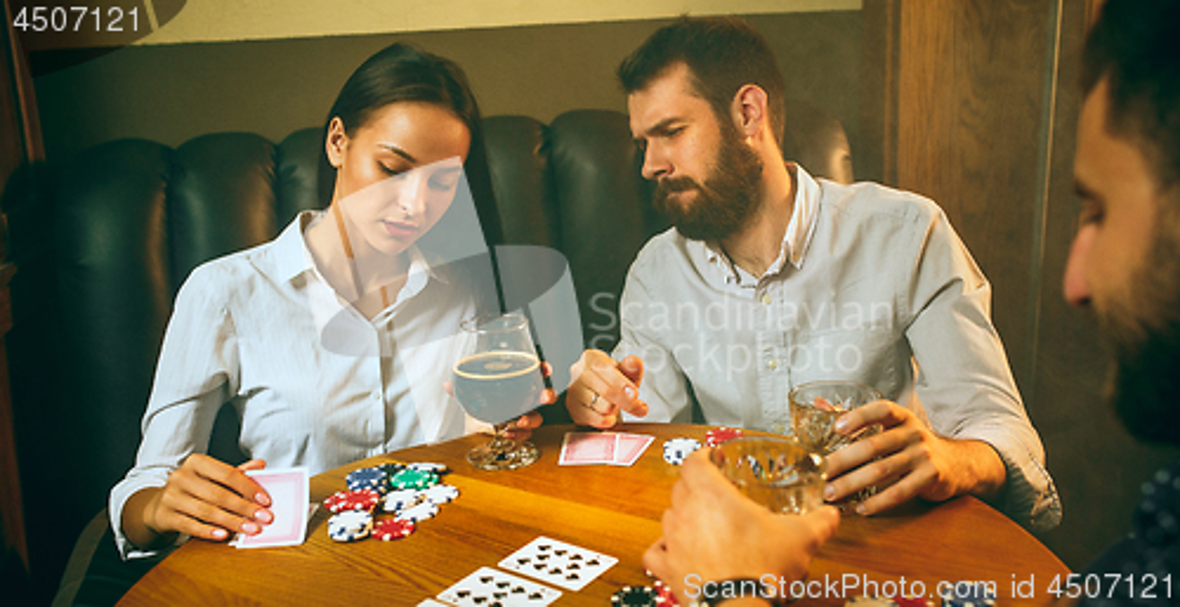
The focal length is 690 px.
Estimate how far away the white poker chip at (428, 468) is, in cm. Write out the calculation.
Edges: (407, 463), (449, 470)
Real size ~ 6.6 cm
Size in the image = sqrt((449 - 407)**2 + (470 - 463)**2) = 43 px
Distance = focal length * real size / size in the image = 690 * 6.6 / 43 = 105.9 cm
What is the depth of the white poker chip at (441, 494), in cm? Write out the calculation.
Edges: (424, 498), (458, 490)
Real size ~ 5.1 cm
Size in the image = sqrt((458 - 424)**2 + (498 - 490)**2) = 35 px
Distance = focal length * real size / size in the image = 690 * 5.1 / 35 = 100.5 cm
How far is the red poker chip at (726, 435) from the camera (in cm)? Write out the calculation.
Edges: (705, 442), (742, 430)
Real size ~ 6.6 cm
Size in the image = sqrt((742 - 705)**2 + (442 - 430)**2) = 39 px
Distance = focal length * real size / size in the image = 690 * 6.6 / 39 = 116.8 cm
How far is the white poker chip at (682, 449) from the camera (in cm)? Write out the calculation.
Edges: (663, 446), (701, 446)
Real size ~ 6.1 cm
Size in the image = 701 - 663 = 38 px
Distance = focal length * real size / size in the image = 690 * 6.1 / 38 = 110.8 cm
